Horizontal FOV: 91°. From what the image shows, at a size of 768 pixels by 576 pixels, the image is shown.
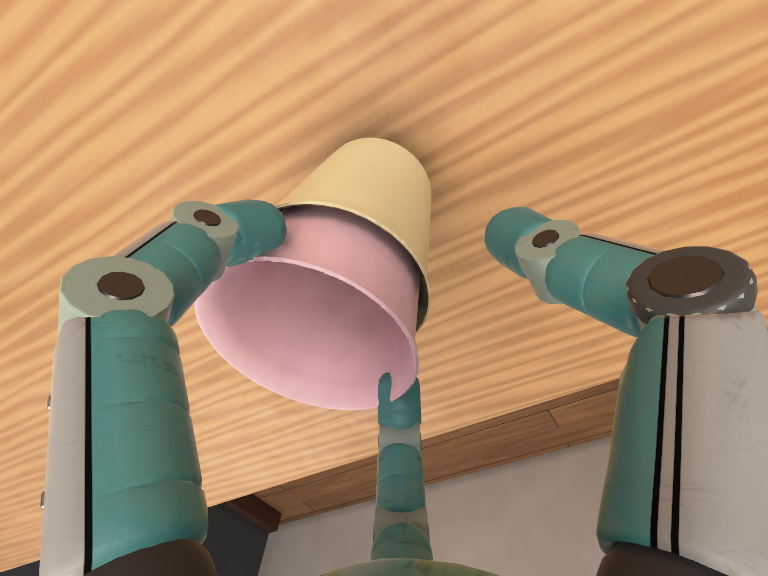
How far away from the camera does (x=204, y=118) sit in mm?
229

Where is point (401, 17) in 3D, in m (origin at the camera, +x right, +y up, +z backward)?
(0.009, 0.141, -0.197)

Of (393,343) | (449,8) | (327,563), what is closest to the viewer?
(393,343)

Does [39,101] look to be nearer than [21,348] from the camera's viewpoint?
Yes

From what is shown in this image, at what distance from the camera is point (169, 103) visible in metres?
0.225

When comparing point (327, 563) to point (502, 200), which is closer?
point (502, 200)

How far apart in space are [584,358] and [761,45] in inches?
9.06

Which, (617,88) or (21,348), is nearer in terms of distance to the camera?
(617,88)

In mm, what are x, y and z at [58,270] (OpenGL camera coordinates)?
(-257, 14, -299)

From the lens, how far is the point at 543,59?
8.05 inches

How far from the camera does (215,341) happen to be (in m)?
0.154

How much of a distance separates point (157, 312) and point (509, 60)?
0.711ft

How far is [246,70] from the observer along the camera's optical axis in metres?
0.214

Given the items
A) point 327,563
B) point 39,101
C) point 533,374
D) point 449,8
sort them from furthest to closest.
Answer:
point 327,563
point 533,374
point 39,101
point 449,8

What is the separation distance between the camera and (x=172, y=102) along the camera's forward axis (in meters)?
0.225

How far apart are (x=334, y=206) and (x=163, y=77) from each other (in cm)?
16.5

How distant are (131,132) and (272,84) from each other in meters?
0.097

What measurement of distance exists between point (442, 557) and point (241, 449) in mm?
1562

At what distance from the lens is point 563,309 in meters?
0.299

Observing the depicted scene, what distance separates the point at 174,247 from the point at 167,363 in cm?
3.1

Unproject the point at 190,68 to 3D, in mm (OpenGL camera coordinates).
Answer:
(-110, 124, -214)

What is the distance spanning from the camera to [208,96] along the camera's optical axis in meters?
0.222

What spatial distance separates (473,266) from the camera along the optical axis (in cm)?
28.0
